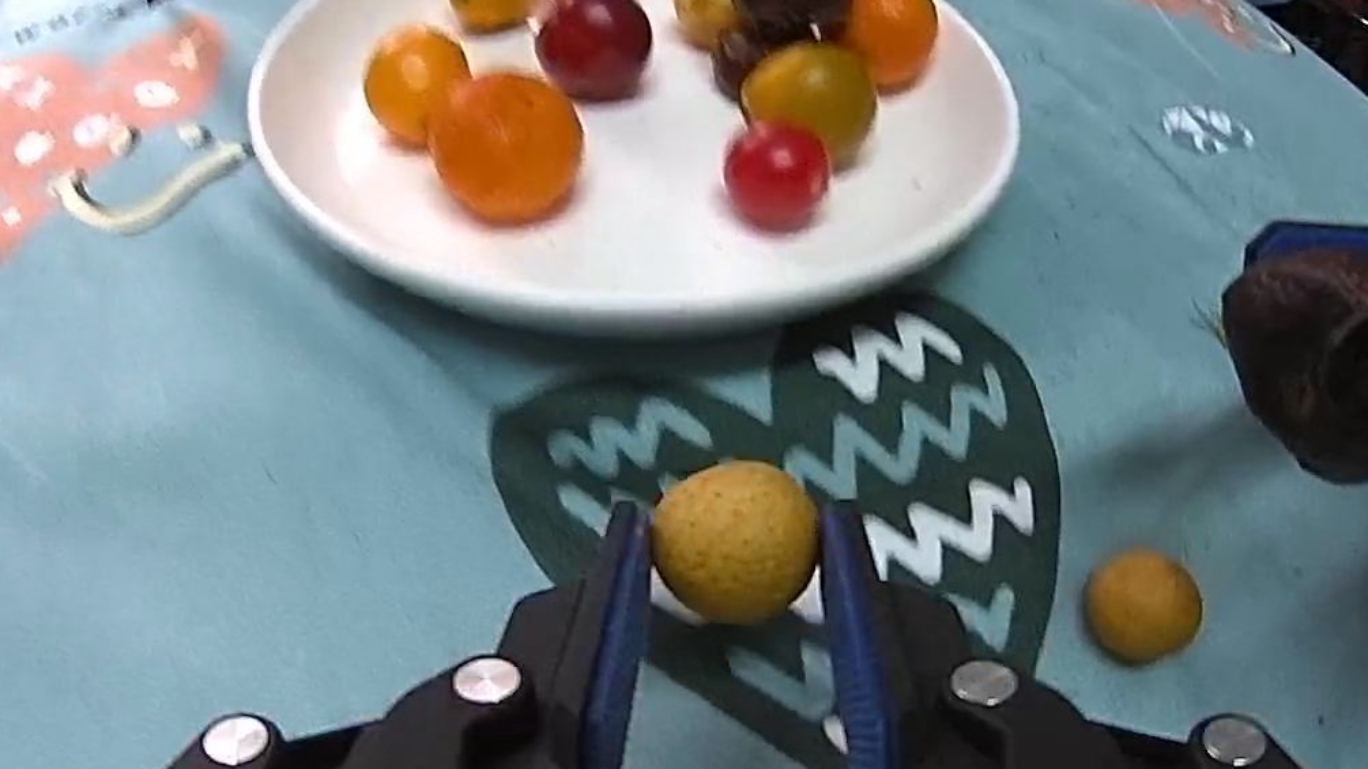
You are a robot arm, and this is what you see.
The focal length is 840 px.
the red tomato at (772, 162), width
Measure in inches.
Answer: The red tomato at (772, 162): about 1.2 inches.
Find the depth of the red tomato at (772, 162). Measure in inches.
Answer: Around 9.0 inches.
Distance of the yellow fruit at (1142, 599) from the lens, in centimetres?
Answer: 16.2 centimetres.
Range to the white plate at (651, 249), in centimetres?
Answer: Depth: 23.5 centimetres.
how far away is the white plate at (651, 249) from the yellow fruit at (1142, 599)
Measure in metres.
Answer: About 0.158 metres.
